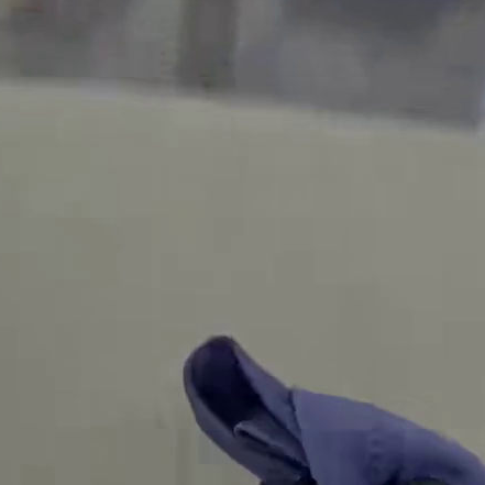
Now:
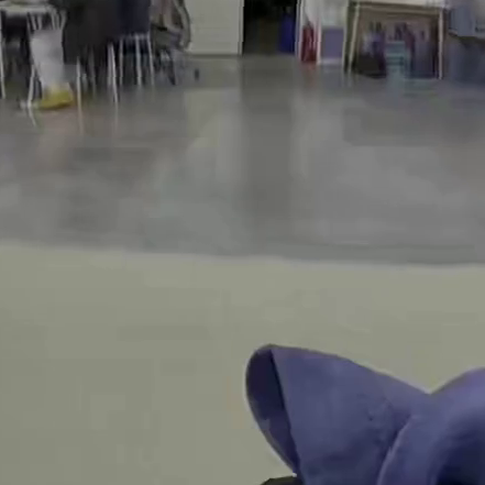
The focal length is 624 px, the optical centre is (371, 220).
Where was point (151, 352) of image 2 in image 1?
[99, 159]
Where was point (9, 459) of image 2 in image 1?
out of view
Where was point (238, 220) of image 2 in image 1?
[175, 85]
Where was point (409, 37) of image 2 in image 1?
out of view
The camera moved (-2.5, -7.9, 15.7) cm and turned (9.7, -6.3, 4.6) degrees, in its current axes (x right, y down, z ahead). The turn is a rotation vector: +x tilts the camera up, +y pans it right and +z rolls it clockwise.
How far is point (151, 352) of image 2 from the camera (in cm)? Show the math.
Same point in image 1: (99, 159)
Lens distortion: too large to triangulate
Depth ~ 74.5 cm
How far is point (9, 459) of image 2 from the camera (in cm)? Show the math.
Same point in image 1: out of view, so can't triangulate
Depth ~ 53.6 cm
